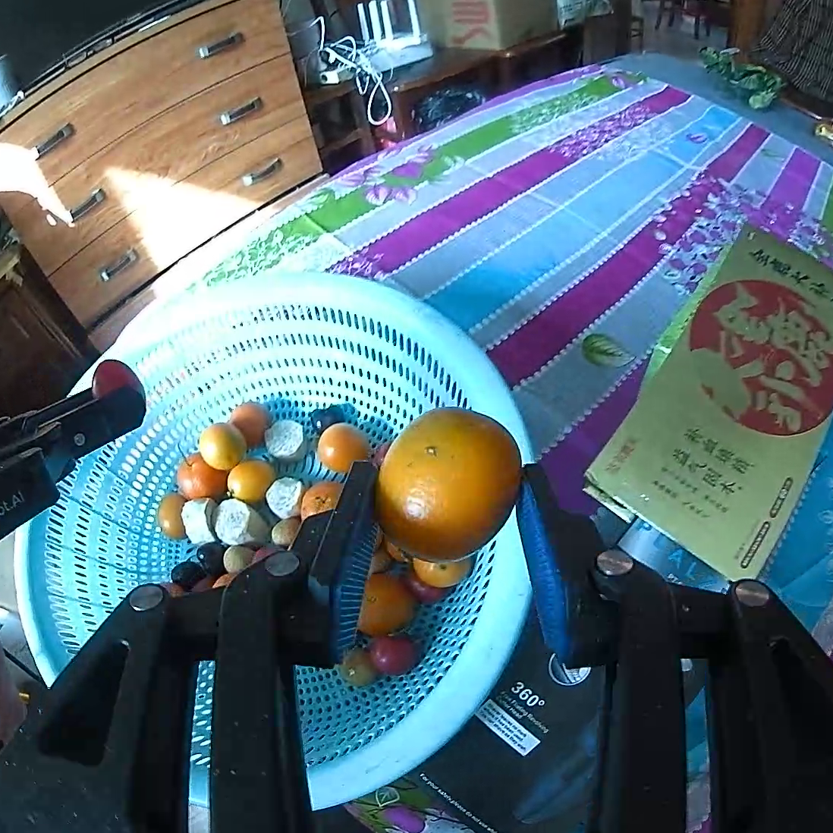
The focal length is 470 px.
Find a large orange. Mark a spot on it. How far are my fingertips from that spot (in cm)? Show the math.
Where the fingertips would meet: at (453, 486), depth ~ 12.9 cm
Large orange: at (451, 470), depth ~ 10.1 cm
Forward = object depth - fingertip depth = 10.1 - 12.9 = -2.8 cm
Right of the fingertips ~ -0.1 cm
Down from the fingertips ~ -1.2 cm
Straight-line distance = sqrt(forward**2 + right**2 + down**2) = sqrt((-2.8)**2 + (-0.1)**2 + (-1.2)**2) = 3.0 cm
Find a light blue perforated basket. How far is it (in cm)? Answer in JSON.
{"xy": [296, 344], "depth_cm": 35.1}
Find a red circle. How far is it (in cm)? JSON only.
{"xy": [768, 361], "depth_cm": 24.6}
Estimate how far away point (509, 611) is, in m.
0.178
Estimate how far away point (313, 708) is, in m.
0.226
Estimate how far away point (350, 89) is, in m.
1.103
